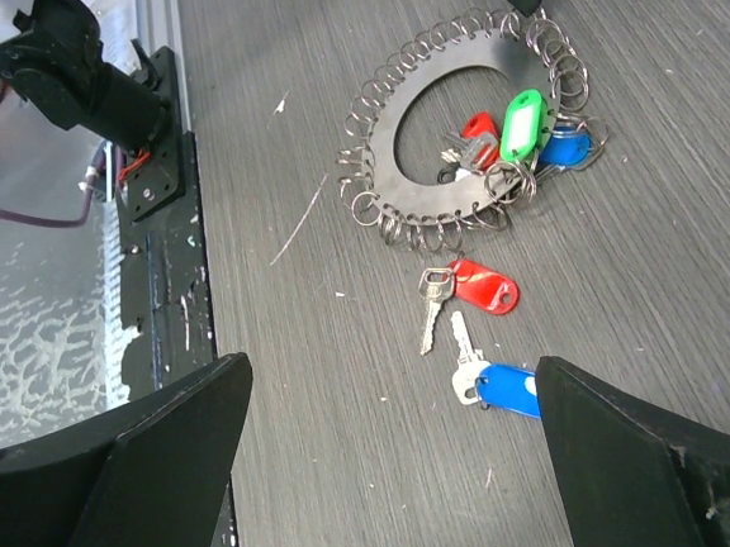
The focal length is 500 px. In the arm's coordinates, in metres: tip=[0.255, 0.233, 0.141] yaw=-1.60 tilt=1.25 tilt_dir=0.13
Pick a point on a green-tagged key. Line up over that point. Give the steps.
Green-tagged key: at (522, 123)
Going straight down, the gripper lands at: (504, 416)
Error right in the picture ≈ 0.030 m
Error up in the picture ≈ 0.155 m
Picture right, in the arm's axes = (cos(yaw), sin(yaw)) = (cos(-1.60), sin(-1.60)) = (-0.029, -1.000)
Picture up, in the arm's axes = (-sin(yaw), cos(yaw)) = (1.000, -0.029)
Move = error right × picture right + error up × picture up = 0.030 × (-0.029, -1.000) + 0.155 × (1.000, -0.029) = (0.154, -0.034) m
Goal = tip + move = (0.255, 0.233) + (0.154, -0.034) = (0.409, 0.199) m
Length of the move = √(0.154² + (-0.034)²) = 0.158 m
Already lined up (within 0.02 m)? 0.158 ≥ 0.02, so no
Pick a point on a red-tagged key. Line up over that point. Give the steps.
Red-tagged key: at (486, 289)
Going straight down, the gripper lands at: (504, 416)
Error right in the picture ≈ -0.003 m
Error up in the picture ≈ 0.070 m
Picture right, in the arm's axes = (cos(yaw), sin(yaw)) = (cos(-1.60), sin(-1.60)) = (-0.029, -1.000)
Picture up, in the arm's axes = (-sin(yaw), cos(yaw)) = (1.000, -0.029)
Move = error right × picture right + error up × picture up = -0.003 × (-0.029, -1.000) + 0.070 × (1.000, -0.029) = (0.070, 0.001) m
Goal = tip + move = (0.255, 0.233) + (0.070, 0.001) = (0.325, 0.234) m
Length of the move = √(0.070² + 0.001²) = 0.070 m
Already lined up (within 0.02 m)? 0.070 ≥ 0.02, so no
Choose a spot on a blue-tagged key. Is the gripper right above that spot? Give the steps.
Blue-tagged key: at (510, 386)
Going straight down, the gripper lands at: (504, 416)
Error right in the picture ≈ 0.006 m
Error up in the picture ≈ 0.014 m
Picture right, in the arm's axes = (cos(yaw), sin(yaw)) = (cos(-1.60), sin(-1.60)) = (-0.029, -1.000)
Picture up, in the arm's axes = (-sin(yaw), cos(yaw)) = (1.000, -0.029)
Move = error right × picture right + error up × picture up = 0.006 × (-0.029, -1.000) + 0.014 × (1.000, -0.029) = (0.014, -0.006) m
Goal = tip + move = (0.255, 0.233) + (0.014, -0.006) = (0.269, 0.227) m
Length of the move = √(0.014² + (-0.006)²) = 0.015 m
Lined up (within 0.02 m)? 0.015 < 0.02, so yes
